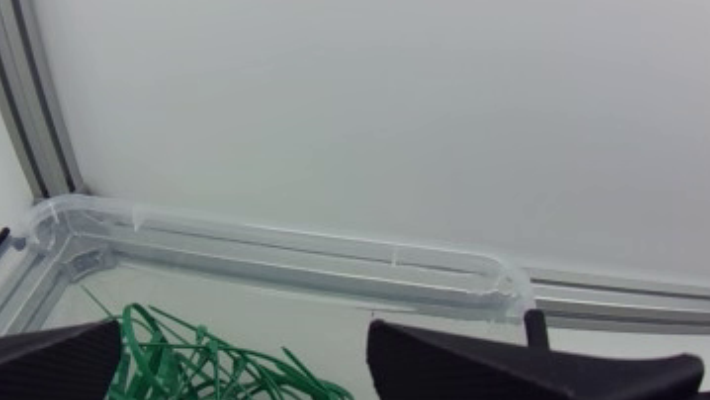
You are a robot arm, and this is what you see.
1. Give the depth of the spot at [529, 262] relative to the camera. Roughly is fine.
approximately 0.43 m
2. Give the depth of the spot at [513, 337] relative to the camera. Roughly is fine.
approximately 0.40 m
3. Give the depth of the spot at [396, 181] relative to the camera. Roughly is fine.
approximately 0.39 m
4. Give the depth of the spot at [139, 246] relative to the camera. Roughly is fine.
approximately 0.41 m
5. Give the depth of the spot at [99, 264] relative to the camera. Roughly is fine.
approximately 0.41 m
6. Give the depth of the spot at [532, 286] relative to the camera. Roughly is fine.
approximately 0.41 m
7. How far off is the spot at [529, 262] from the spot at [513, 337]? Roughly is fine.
approximately 0.08 m
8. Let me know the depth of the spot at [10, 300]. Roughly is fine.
approximately 0.32 m
